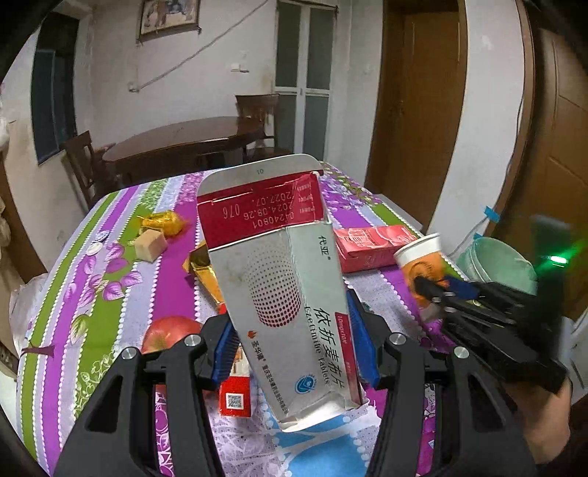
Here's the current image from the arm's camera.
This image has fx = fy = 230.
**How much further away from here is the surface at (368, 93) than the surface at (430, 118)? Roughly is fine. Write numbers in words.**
thirty-five centimetres

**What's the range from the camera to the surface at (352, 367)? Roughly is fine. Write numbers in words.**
nine centimetres

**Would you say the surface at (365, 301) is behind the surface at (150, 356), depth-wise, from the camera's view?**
yep

